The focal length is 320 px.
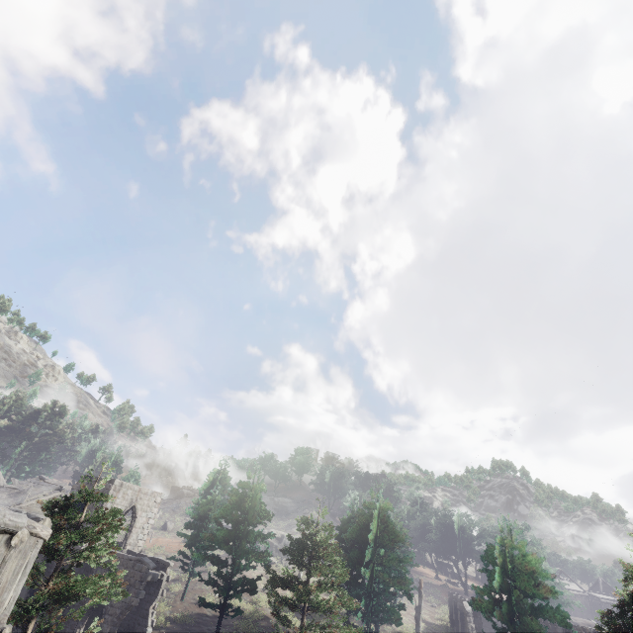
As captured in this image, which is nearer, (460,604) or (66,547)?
(66,547)

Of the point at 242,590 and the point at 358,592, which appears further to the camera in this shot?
the point at 358,592

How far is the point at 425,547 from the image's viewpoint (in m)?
62.1

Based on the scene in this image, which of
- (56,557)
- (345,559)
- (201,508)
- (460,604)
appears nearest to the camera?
(56,557)

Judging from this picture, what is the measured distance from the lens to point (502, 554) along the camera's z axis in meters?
20.8

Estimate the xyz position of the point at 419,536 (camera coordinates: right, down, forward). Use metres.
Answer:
(22.72, 48.37, 69.56)

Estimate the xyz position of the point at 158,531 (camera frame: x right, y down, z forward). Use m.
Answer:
(-28.38, 38.70, 56.94)

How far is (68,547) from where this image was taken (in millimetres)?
14305

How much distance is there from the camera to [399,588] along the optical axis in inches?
932

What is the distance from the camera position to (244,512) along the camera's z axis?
24984 mm

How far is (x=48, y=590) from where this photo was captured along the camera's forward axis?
13391 millimetres

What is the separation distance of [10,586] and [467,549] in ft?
231

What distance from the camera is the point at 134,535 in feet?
90.0

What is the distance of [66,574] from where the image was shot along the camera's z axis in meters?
14.4

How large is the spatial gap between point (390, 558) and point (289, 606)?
10.7m

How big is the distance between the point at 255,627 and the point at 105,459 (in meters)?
49.6

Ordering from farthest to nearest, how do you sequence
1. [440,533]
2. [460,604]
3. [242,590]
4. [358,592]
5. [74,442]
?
[74,442] → [440,533] → [460,604] → [358,592] → [242,590]

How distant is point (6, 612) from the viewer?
10.4 meters

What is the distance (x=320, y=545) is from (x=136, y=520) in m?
18.8

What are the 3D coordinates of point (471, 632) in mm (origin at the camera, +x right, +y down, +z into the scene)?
(15016, 30655, 30703)

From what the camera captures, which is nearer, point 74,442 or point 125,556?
point 125,556

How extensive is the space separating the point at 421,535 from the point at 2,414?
82.0 metres

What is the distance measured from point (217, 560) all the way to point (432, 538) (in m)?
56.2
